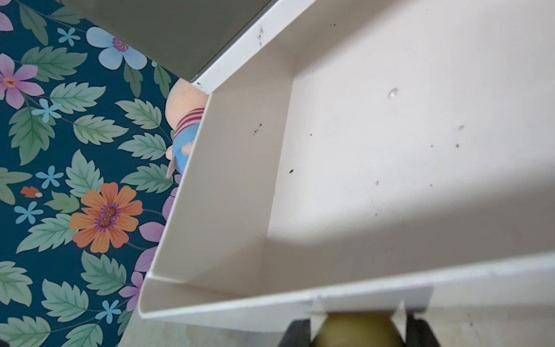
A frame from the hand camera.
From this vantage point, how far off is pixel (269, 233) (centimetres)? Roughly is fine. approx. 19 centimetres
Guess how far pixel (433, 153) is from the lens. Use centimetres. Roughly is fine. approx. 12 centimetres
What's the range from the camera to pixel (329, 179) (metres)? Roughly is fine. approx. 0.17 metres
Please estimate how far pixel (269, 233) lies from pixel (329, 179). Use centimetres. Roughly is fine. approx. 5 centimetres
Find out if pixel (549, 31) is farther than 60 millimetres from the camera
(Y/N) Y
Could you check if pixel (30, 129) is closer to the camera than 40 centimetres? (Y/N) N
